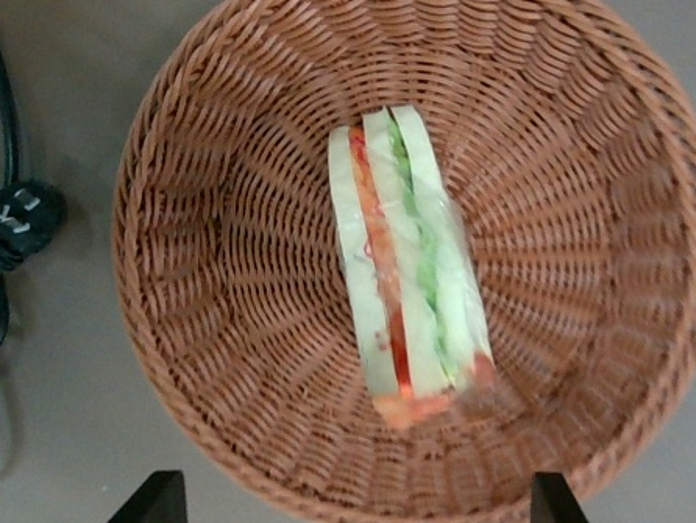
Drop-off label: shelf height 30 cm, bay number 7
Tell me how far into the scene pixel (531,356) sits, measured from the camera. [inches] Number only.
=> 12.7
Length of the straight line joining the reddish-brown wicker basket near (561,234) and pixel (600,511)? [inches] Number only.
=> 6.7
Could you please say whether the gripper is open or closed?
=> The gripper is open, with its two dark fingers spread well apart.
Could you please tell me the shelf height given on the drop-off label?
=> The shelf height on the label is 30 cm.
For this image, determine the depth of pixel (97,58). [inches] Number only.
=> 14.2
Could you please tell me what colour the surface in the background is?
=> The surface in the background is a plain grey.
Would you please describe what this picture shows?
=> The picture shows a wrapped sandwich with red and green fillings lying in a round woven basket, with a black cable-like object at the left and two dark gripper fingers at the bottom edge.
